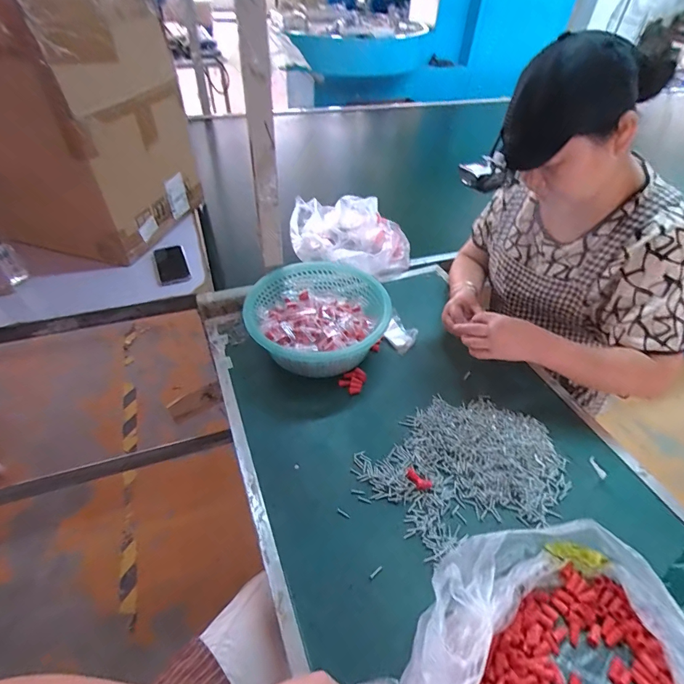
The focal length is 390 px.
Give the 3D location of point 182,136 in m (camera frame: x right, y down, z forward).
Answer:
(-0.407, -0.525, 0.995)

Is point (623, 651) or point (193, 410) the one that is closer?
point (623, 651)

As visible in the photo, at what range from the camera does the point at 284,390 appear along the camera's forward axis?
2.390 ft

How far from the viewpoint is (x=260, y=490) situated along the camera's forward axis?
1.956 ft

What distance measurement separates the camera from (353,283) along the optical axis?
87.0 cm

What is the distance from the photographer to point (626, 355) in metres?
0.66

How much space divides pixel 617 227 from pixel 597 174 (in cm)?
10.4

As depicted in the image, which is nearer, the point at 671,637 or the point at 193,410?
the point at 671,637

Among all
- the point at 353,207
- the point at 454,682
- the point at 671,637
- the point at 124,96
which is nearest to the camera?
the point at 454,682

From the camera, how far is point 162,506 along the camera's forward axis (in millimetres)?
1270

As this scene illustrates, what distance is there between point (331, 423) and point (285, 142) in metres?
2.03

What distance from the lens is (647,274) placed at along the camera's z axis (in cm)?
64.1

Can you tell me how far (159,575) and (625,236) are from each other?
1.44 meters

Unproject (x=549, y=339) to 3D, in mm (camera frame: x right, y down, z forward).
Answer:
(351, -4, 657)

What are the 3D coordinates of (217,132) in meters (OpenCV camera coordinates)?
(-0.567, -0.950, 1.768)

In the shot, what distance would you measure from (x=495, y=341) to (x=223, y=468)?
40.32 inches

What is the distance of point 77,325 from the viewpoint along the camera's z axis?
838mm

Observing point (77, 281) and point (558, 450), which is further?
point (77, 281)

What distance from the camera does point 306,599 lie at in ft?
1.64

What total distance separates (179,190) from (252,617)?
3.338 ft

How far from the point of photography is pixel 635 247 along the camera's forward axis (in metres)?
0.65

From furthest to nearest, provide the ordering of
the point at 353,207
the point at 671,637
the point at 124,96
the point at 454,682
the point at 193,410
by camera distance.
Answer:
the point at 193,410 → the point at 353,207 → the point at 124,96 → the point at 671,637 → the point at 454,682

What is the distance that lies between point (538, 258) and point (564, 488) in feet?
1.44
